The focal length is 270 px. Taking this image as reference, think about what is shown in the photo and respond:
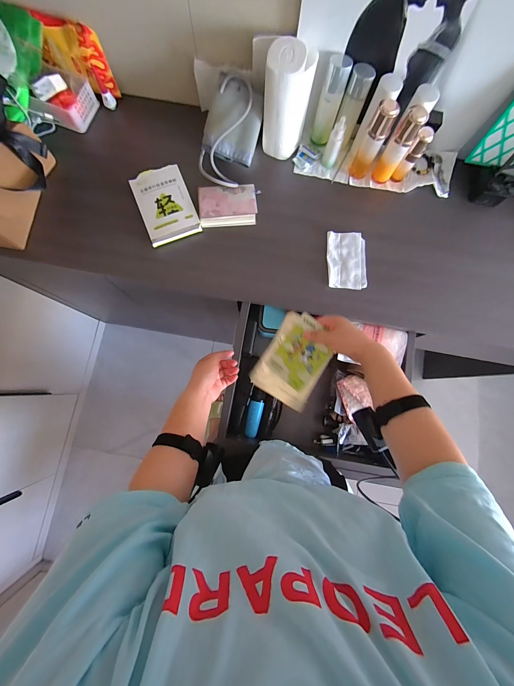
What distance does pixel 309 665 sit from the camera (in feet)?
0.54

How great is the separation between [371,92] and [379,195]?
0.20 m

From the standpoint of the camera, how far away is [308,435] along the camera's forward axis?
69.3cm

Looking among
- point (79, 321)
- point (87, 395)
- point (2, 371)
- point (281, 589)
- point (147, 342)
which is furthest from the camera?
point (147, 342)

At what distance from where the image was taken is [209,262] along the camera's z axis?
2.157 ft

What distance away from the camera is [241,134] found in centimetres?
62.0

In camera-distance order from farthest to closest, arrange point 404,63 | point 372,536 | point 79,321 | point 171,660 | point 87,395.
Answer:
point 87,395 > point 79,321 > point 404,63 > point 372,536 > point 171,660

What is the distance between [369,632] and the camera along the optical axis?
18.6cm

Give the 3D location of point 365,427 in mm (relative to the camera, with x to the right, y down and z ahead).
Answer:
(179, 138, 450)

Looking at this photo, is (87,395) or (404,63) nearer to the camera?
(404,63)

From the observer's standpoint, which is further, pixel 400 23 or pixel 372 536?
pixel 400 23

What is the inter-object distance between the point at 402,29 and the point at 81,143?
0.74 meters

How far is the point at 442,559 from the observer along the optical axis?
10.27 inches

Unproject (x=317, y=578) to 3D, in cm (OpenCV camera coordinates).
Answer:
(4.8, 18.9, 22.0)

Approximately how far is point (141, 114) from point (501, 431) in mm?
2122

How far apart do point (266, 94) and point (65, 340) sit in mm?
1060

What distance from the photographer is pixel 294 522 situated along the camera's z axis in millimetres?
286

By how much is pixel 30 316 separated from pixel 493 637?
3.927ft

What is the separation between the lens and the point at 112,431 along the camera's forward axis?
1.39 metres

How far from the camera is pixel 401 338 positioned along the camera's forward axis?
2.116 feet

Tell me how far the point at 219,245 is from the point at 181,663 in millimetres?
656

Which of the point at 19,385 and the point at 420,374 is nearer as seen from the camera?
the point at 19,385

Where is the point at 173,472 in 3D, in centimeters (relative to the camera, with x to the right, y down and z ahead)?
(-12.1, 18.8, 39.7)
